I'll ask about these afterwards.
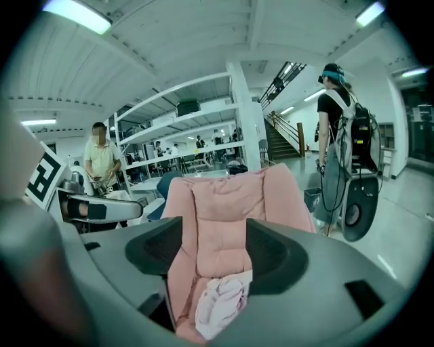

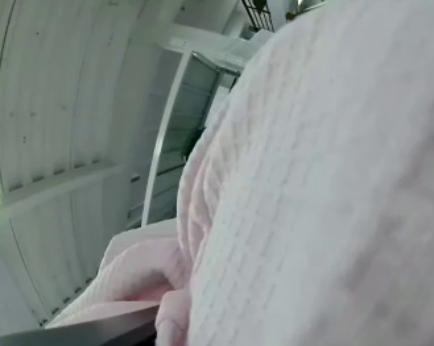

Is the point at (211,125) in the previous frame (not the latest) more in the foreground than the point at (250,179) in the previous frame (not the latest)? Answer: no
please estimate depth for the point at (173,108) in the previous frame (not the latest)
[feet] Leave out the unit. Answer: 4.9
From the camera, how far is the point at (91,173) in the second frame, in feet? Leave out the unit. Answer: 6.7
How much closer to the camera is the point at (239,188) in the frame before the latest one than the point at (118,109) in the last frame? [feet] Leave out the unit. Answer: 5.6
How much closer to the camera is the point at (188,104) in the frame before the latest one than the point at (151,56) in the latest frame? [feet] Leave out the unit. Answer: 2.8
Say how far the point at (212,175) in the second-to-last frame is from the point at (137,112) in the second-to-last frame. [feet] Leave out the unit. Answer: 5.0
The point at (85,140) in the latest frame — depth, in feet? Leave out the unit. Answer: 6.5
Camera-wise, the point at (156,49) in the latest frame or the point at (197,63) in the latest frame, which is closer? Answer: point at (197,63) in the latest frame
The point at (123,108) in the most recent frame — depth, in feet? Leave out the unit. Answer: 7.1
